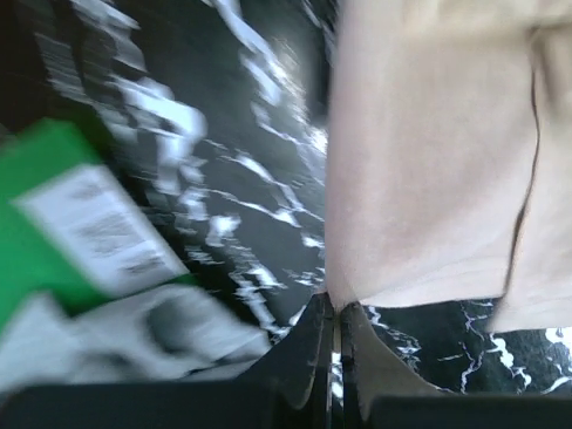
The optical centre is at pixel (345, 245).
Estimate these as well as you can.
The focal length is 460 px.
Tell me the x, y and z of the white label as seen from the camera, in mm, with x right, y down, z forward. -131, -18, 226
